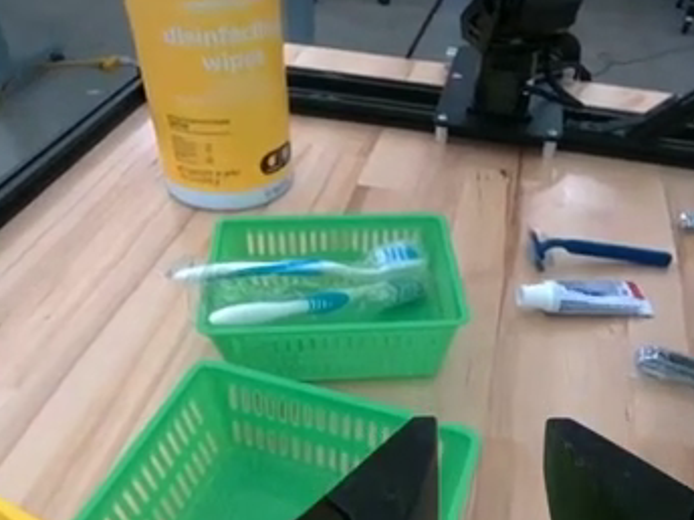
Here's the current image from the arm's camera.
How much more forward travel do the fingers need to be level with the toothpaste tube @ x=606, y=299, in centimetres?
35 centimetres
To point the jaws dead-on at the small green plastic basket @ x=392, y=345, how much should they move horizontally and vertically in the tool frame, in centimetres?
left: 4 centimetres, down: 8 centimetres
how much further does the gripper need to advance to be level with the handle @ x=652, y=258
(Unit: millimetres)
408 millimetres
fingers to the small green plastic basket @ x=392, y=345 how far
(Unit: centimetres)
28 centimetres
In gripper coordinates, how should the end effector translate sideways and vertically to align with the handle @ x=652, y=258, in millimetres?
right: 159 millimetres, down: 61 millimetres
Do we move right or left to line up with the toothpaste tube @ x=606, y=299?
right
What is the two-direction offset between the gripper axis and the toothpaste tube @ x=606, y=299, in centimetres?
right: 11 centimetres, down: 8 centimetres
